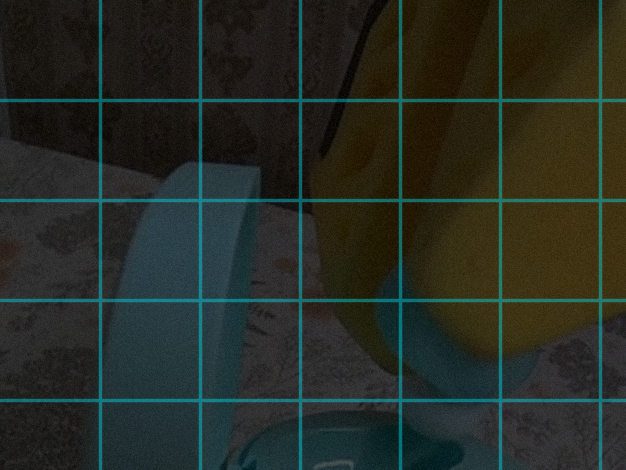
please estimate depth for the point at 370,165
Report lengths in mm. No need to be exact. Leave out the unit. 110
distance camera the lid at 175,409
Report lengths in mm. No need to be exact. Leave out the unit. 59
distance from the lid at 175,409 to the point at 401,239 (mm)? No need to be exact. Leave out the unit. 51
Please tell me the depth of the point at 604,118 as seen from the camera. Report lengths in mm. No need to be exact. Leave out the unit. 78
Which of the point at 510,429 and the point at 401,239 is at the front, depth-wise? point at 401,239
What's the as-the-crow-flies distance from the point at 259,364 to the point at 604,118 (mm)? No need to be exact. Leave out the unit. 466
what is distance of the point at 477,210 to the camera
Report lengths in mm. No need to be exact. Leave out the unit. 82
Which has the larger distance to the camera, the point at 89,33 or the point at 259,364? point at 89,33
